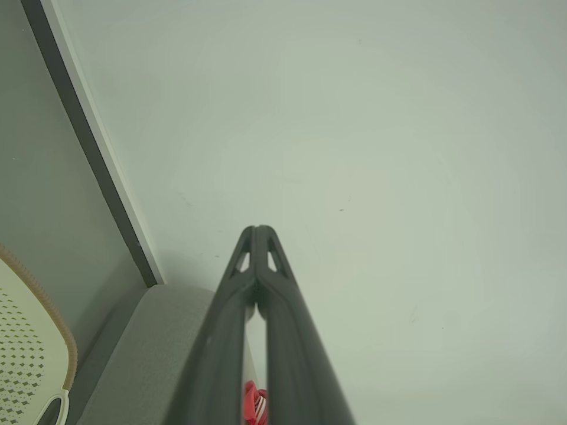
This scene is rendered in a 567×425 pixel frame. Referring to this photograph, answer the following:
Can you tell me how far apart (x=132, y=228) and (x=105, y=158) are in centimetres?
19.1

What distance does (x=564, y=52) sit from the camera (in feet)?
1.632

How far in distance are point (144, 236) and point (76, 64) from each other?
412 millimetres

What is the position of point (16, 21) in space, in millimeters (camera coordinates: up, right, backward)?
(354, -487, -459)

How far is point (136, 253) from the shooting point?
2.450 feet

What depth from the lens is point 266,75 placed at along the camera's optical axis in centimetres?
54.6

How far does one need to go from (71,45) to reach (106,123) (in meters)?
0.149

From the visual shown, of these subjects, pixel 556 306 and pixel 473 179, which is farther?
pixel 556 306

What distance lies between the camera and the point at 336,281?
753 millimetres

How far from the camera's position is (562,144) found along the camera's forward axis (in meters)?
0.565

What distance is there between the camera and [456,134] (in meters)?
0.582

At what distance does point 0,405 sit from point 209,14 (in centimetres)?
71.3

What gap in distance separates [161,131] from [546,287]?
3.258 feet

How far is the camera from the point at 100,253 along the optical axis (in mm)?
678

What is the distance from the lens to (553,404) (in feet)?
2.793

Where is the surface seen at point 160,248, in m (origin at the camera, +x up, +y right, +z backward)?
(-0.097, -0.331, -0.742)

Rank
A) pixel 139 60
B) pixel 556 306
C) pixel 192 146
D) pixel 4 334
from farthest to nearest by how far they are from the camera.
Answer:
pixel 556 306, pixel 192 146, pixel 139 60, pixel 4 334

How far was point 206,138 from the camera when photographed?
598 millimetres

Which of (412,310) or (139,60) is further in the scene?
(412,310)

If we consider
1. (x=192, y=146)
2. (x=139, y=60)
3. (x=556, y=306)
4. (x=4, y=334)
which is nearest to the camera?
(x=4, y=334)

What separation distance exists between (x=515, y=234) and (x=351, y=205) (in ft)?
1.215

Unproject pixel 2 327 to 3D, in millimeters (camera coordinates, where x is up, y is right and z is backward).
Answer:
(-164, -400, -345)

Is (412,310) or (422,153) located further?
(412,310)
